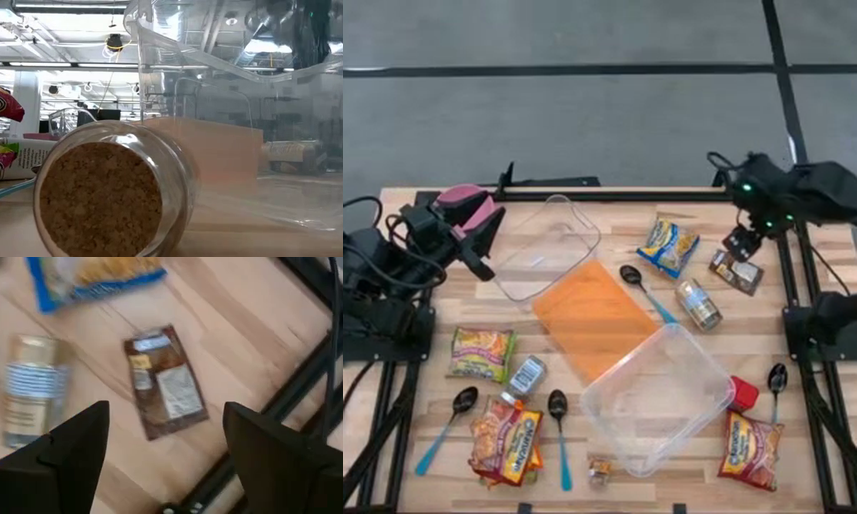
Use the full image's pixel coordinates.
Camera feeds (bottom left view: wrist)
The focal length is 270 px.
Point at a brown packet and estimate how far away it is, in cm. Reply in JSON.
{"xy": [165, 381], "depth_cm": 31.6}
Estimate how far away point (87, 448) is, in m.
0.078
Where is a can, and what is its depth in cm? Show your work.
Pixel: (29, 389)
Opposite edges: (5, 391), (64, 393)
Size in the image = √((64 - 5)² + (393 - 391)²) = 59 px
Real size ≈ 5.6 cm
Distance = focal length × real size / size in the image = 270 × 5.6 / 59 = 25.6 cm
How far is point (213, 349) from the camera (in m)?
0.324
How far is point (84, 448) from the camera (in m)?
0.075
